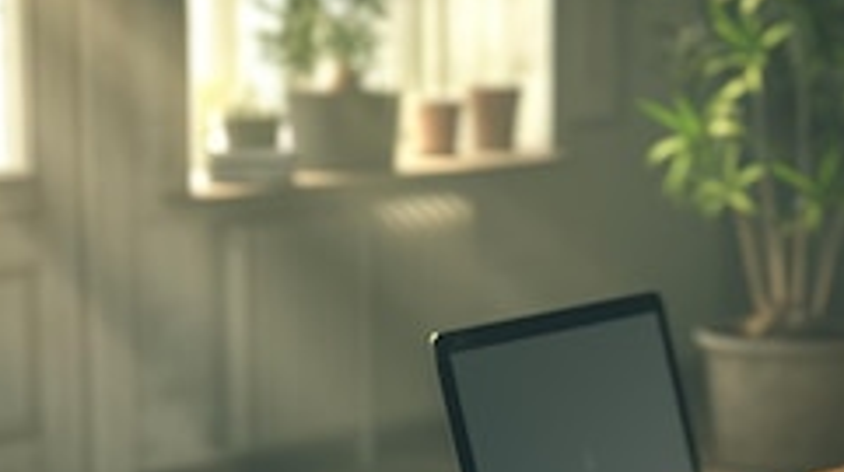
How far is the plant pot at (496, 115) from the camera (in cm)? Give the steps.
Endpoints: (492, 84), (492, 153)
Physical size ≈ 17.3 cm
Apparent size = 153 - 84 = 69 px
Focal length ≈ 3050 px
Distance from the camera = focal length · physical size / apparent size = 3050 · 17.3 / 69 = 764.7 cm
